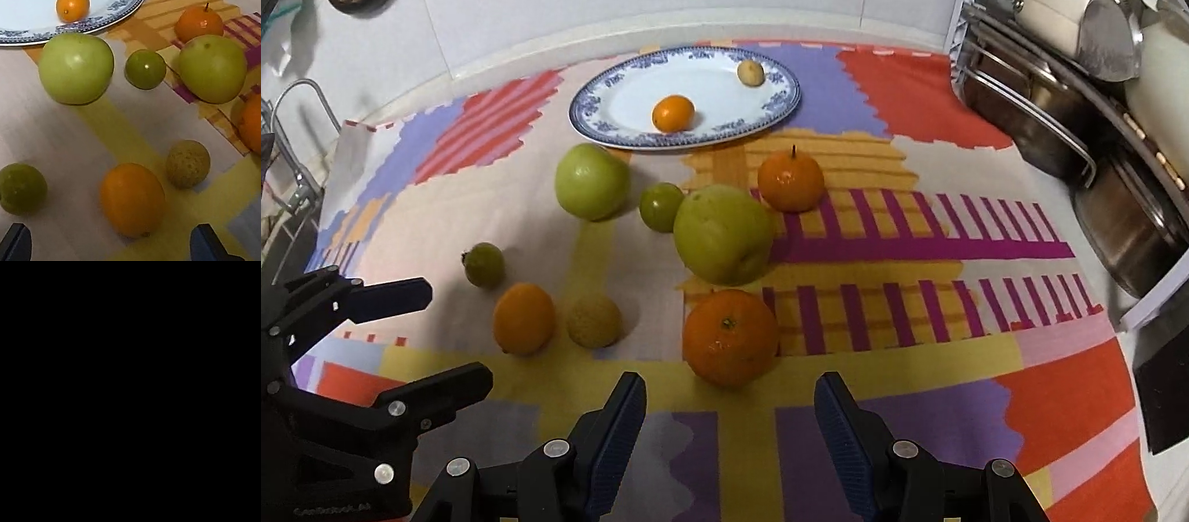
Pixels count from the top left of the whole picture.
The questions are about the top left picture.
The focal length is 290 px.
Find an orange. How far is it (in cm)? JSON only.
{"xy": [132, 200], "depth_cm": 13.6}
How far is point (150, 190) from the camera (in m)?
0.140
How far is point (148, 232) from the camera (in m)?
0.139
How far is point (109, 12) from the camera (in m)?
0.249
